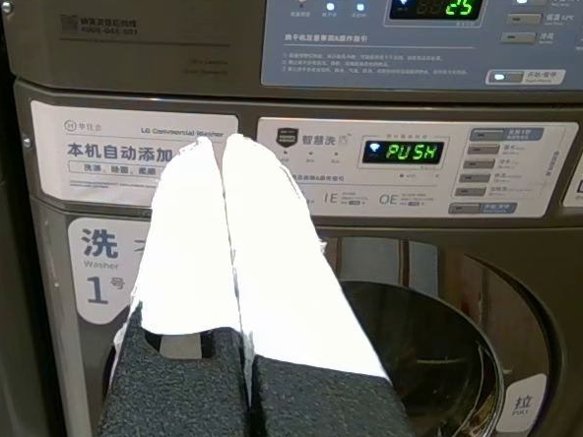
Q1. Can you tell how much farther the camera is from the point at 408,222 than from the point at 528,34? In inches, please.
A1. 4.2

Q2. The point at 573,170 is how far from the camera? In inches, please.
A2. 25.7

Q3. How much more remote from the camera is the point at 519,343 than the point at 502,30? In inches, please.
A3. 10.4

Q4. So how far away from us is the point at 127,210 in this picture? In inches, please.
A4. 24.5

Q5. Could you estimate how far the point at 314,162 is from the camera? In inches, please.
A5. 23.8

Q6. how far between the point at 519,343 and the point at 127,210
In inches, please.
A6. 18.9

